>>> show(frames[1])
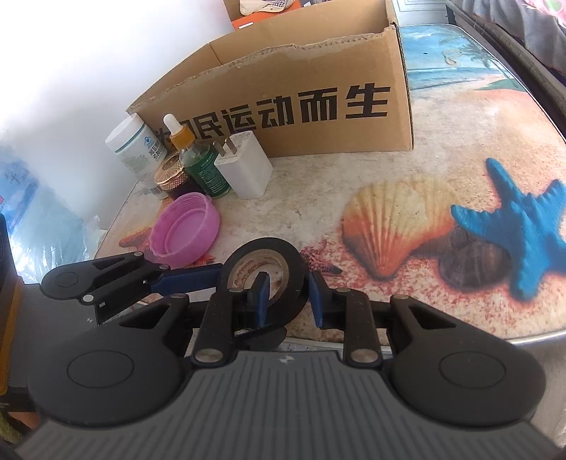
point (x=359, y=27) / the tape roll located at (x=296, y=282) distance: 35.5 centimeters.
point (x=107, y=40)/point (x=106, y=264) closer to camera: Point (x=106, y=264).
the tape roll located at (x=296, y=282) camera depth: 14.7 centimeters.
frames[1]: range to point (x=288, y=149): 25.6 centimeters.
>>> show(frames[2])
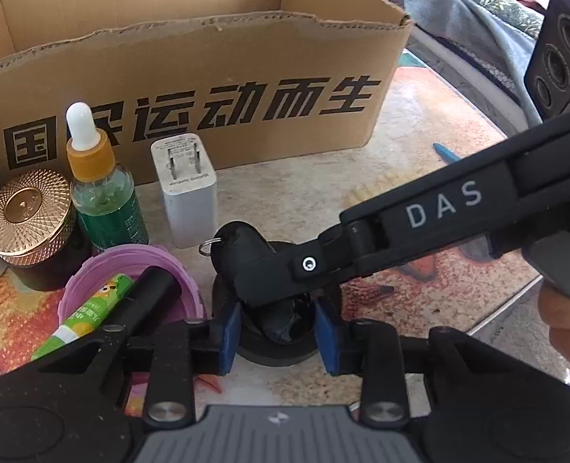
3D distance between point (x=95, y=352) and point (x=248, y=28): 16.0 centimeters.
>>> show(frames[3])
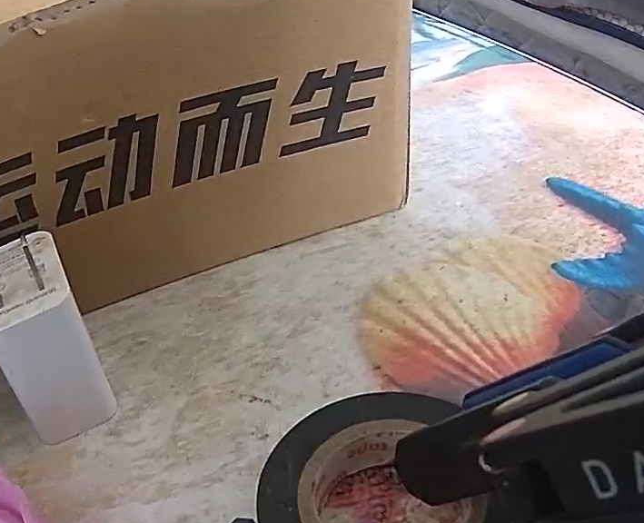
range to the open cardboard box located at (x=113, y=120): 20.5 centimeters.
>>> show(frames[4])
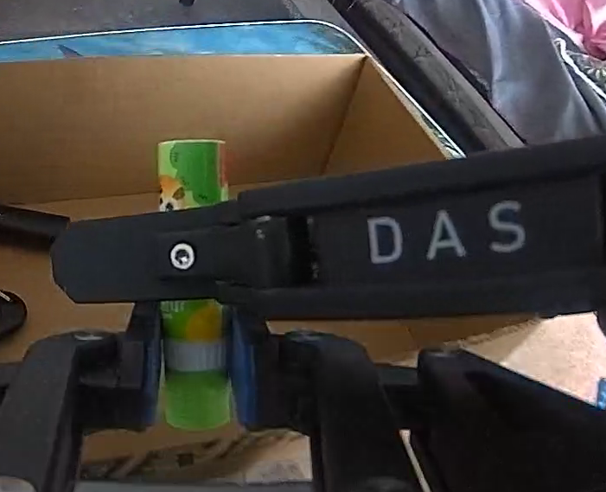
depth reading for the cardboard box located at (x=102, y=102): 37.2 centimeters.
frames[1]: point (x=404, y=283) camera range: 14.9 centimeters.
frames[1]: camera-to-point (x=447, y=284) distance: 13.6 centimeters.
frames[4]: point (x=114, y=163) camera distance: 41.3 centimeters.
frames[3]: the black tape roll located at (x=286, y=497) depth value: 15.3 centimeters.
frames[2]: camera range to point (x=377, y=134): 29.8 centimeters.
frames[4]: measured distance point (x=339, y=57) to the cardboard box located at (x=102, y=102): 15.9 centimeters.
